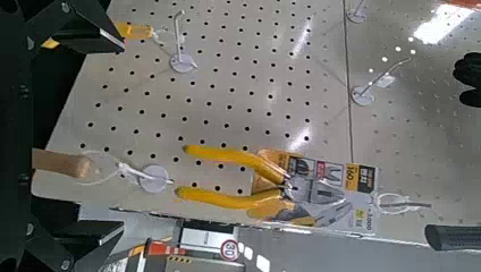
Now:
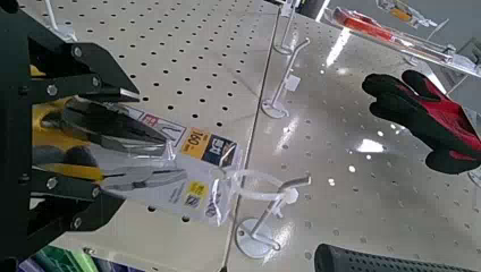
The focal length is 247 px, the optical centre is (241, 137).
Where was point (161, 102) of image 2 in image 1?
[280, 114]
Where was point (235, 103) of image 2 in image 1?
[331, 99]
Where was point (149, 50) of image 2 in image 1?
[250, 59]
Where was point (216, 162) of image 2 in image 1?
[365, 190]
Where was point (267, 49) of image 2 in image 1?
[341, 20]
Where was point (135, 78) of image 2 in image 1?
[254, 95]
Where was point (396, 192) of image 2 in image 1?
[464, 154]
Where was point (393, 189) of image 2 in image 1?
[461, 153]
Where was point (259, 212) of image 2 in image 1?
hidden
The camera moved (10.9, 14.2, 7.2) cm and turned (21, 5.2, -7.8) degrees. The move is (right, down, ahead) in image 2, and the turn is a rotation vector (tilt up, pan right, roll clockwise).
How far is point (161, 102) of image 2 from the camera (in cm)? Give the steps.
Same point in image 1: (280, 114)
Lens distortion: small
Corrected for the turn = (280, 114) rotated by (-21, -5.2, 7.8) degrees = (255, 210)
Disparity in y = 210 - 102 = 108 px
Pixels from centre = 210 - 137 = 73 px
Depth = (focal length × move down - pixels from centre × move ahead) / disparity = (247 × 14.2 - 73 × 7.2) / 108 = (3507.4 - 525.6) / 108 = 2981.8 / 108 = 27.6 cm
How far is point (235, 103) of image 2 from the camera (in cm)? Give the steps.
Same point in image 1: (331, 99)
Lens distortion: small
Corrected for the turn = (331, 99) rotated by (-21, -5.2, 7.8) degrees = (306, 201)
Disparity in y = 201 - 103 = 98 px
Pixels from centre = 201 - 137 = 64 px
Depth = (focal length × move down - pixels from centre × move ahead) / disparity = (247 × 14.2 - 64 × 7.2) / 98 = (3507.4 - 460.8) / 98 = 3046.6 / 98 = 31.1 cm
